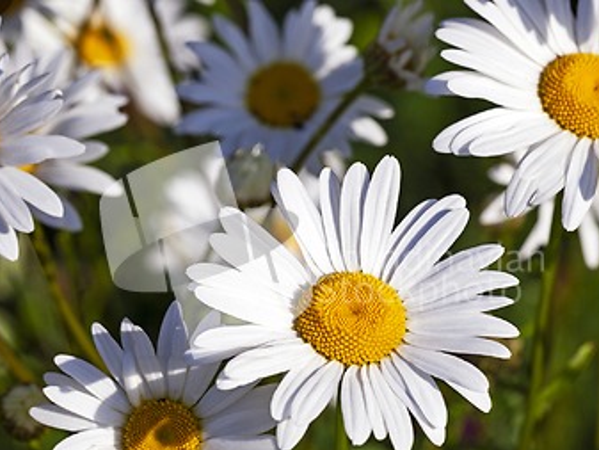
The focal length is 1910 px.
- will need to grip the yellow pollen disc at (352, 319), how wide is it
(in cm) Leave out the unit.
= 1.6
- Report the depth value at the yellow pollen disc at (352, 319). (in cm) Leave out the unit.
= 29.5
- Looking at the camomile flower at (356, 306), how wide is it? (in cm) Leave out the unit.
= 5.2
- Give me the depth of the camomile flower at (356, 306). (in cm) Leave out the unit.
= 29.9
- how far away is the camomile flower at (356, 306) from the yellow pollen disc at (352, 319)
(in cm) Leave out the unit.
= 0.4
